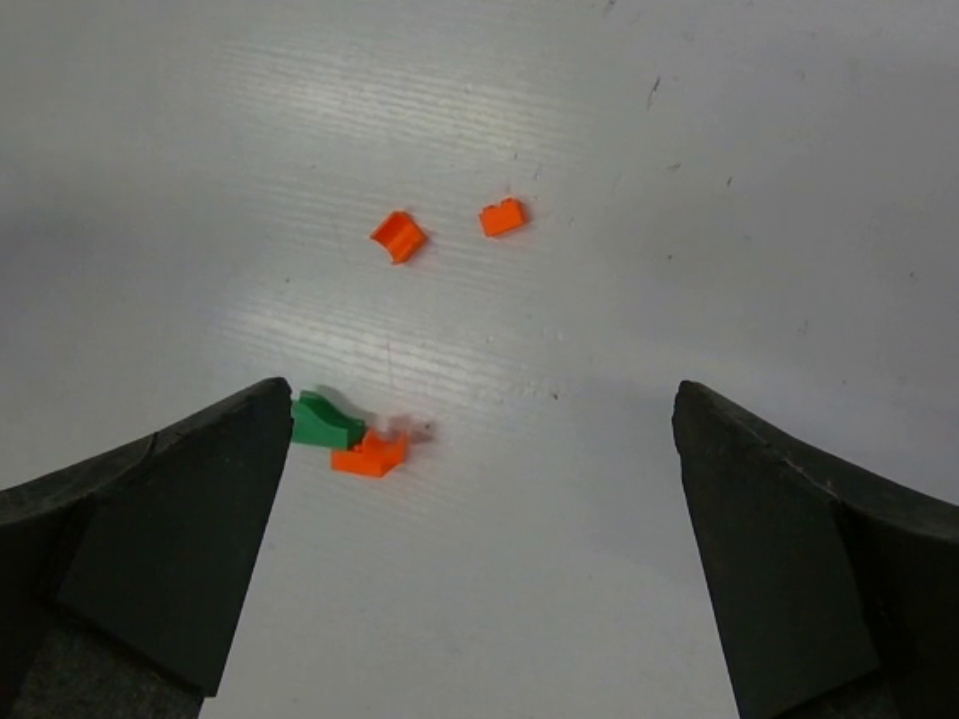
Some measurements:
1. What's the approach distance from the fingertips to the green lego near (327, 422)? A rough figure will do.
Around 7 cm.
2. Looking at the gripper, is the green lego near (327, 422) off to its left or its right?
Left.
